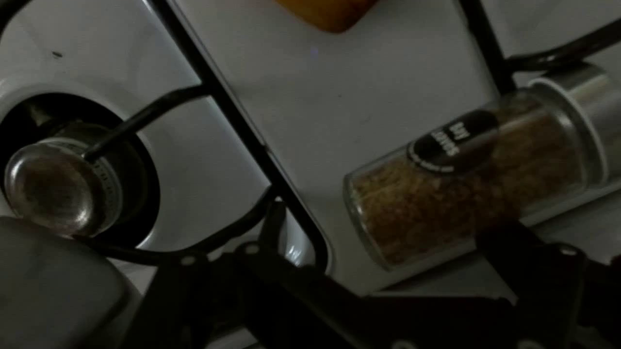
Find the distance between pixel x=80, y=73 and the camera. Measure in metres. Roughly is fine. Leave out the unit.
0.19
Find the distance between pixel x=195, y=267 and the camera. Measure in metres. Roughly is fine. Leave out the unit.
0.10
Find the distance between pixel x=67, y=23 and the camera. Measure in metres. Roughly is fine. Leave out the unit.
0.18
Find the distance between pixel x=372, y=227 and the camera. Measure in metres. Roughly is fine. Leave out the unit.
0.12
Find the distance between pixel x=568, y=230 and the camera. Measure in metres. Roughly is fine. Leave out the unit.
0.17
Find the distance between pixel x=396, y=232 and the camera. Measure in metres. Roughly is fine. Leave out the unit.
0.12
